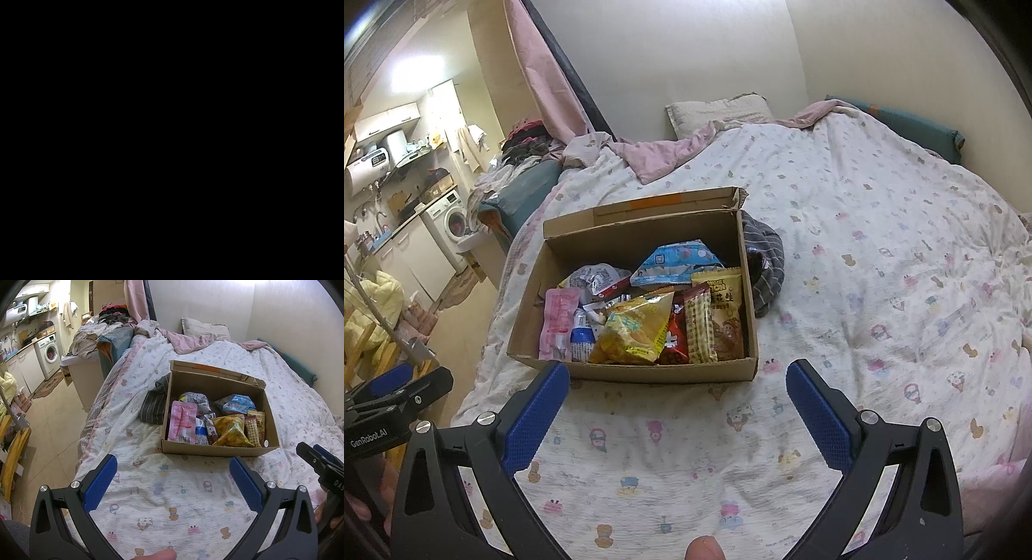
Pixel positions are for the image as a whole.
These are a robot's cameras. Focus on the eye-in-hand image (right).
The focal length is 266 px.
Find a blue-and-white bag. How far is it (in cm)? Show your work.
Position in the image: (677, 265)
Edge pixels: (634, 270), (717, 258)
Span in the image = sqrt((717 - 634)**2 + (270 - 258)**2) = 84 px
Real span ~ 9.9 cm
Distance = focal length * real span / span in the image = 266 * 9.9 / 84 = 31.4 cm
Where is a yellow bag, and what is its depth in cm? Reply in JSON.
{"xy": [637, 329], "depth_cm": 25.3}
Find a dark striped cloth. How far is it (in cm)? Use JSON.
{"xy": [767, 267], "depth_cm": 32.5}
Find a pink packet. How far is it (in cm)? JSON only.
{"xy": [557, 319], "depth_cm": 32.3}
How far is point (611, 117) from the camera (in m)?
1.405
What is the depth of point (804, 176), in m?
0.582
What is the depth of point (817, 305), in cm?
32.0
